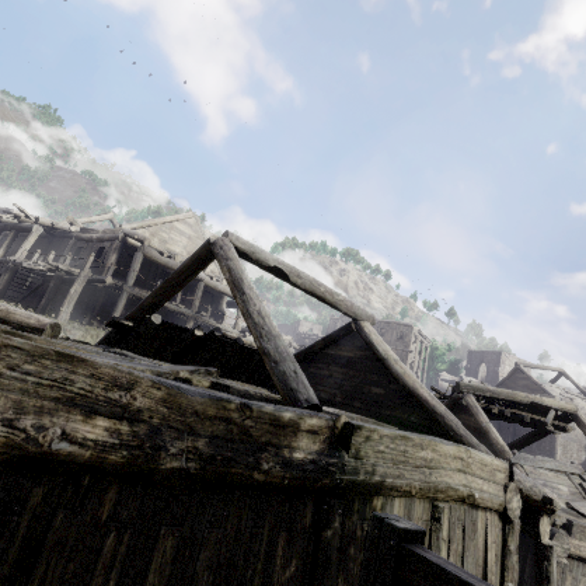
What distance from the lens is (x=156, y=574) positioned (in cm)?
442

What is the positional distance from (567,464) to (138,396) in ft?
50.1

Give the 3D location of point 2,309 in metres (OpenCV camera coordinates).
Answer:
(-5.78, 0.25, 9.54)

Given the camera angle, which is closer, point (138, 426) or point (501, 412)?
point (138, 426)

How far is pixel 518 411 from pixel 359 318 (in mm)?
8249

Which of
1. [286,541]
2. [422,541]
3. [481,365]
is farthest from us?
[481,365]

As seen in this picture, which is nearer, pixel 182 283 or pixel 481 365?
pixel 182 283

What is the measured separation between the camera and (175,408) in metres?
4.54

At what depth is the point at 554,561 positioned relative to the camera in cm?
952

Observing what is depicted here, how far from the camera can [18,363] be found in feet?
12.1

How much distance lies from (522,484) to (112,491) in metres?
7.57

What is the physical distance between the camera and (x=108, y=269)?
2236 centimetres

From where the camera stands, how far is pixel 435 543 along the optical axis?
22.8ft

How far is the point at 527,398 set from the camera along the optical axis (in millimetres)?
17178

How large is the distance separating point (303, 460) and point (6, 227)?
96.1 ft

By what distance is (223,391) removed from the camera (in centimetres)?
771

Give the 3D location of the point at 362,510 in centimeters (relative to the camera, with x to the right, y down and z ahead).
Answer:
(92, 275, 613)

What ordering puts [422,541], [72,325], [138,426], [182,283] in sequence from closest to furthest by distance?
1. [422,541]
2. [138,426]
3. [182,283]
4. [72,325]

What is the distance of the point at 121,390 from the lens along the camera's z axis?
422cm

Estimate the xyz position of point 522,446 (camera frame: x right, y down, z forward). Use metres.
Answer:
(10.02, 6.56, 19.84)

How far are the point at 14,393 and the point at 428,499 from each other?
19.0ft

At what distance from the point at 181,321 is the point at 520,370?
3191 cm

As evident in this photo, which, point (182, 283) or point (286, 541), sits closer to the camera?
point (286, 541)
